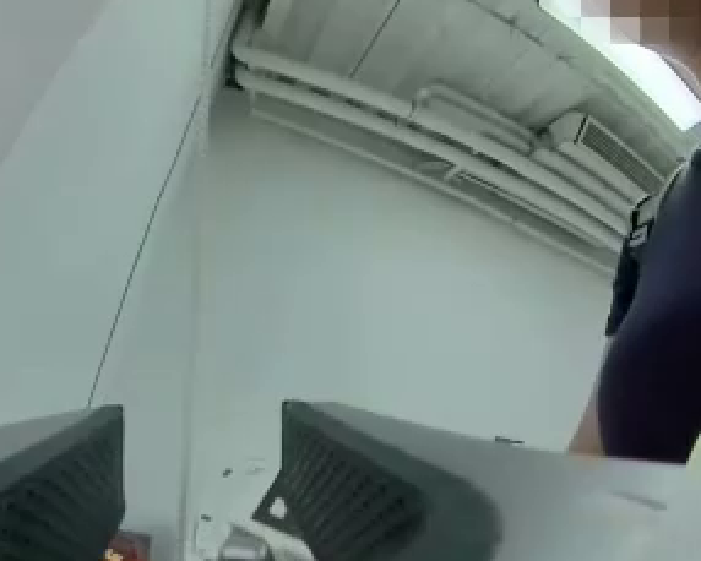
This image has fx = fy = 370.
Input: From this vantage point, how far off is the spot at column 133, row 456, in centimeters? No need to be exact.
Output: 136 centimeters
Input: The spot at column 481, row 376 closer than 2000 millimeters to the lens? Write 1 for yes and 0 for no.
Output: 0
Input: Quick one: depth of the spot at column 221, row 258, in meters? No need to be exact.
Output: 1.76 meters
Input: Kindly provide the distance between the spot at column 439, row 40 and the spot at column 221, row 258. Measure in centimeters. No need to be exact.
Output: 163 centimeters
